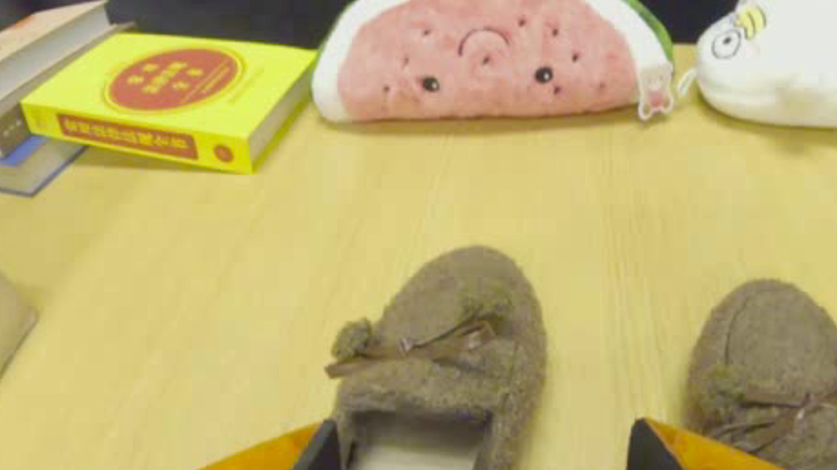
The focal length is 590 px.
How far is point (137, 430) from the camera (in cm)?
23.1
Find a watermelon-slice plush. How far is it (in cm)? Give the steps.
Pixel: (487, 35)
Edge pixels: (326, 39), (665, 35)
Size in the image = sqrt((665 - 326)^2 + (39 - 35)^2) = 339 px
Real size ≈ 27.3 cm
Depth = focal length * real size / size in the image = 590 * 27.3 / 339 = 47.5 cm
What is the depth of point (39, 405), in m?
0.233
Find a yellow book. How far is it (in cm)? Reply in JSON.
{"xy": [179, 99], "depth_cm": 45.2}
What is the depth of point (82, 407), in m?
0.238
